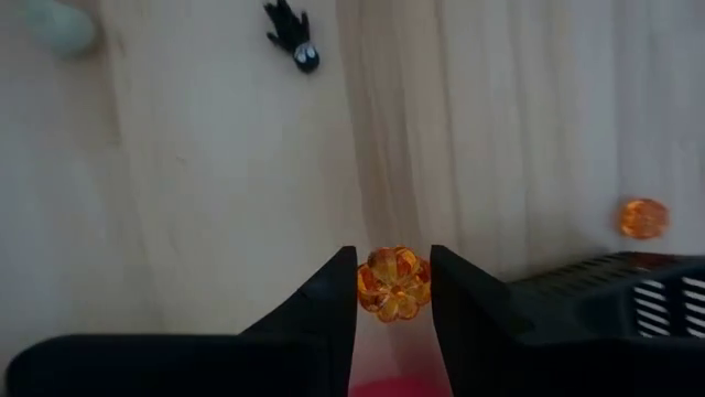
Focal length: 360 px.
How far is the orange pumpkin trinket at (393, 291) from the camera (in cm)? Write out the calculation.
True span ≈ 2.3 cm
Edges: (393, 247), (393, 321)
Span in the image = 321 − 247 = 74 px
Distance = focal length × true span / span in the image = 360 × 2.3 / 74 = 11.2 cm
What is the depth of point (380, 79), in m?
0.181
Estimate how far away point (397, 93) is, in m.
0.183
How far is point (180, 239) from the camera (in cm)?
18.1
